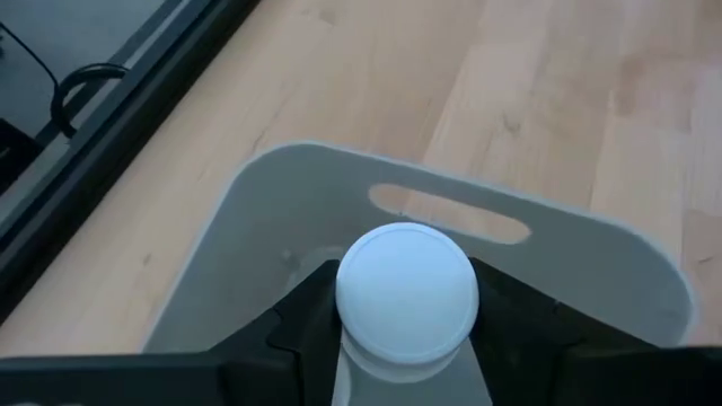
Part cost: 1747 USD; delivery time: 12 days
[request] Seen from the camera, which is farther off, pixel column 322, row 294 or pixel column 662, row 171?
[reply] Pixel column 662, row 171
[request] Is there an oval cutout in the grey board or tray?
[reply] Yes, there is
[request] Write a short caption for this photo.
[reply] Gripper holding a white-capped object
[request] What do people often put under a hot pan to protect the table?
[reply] A trivet
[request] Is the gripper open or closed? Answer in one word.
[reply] Closed
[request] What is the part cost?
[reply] 1747 USD
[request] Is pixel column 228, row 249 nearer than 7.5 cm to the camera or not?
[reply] No
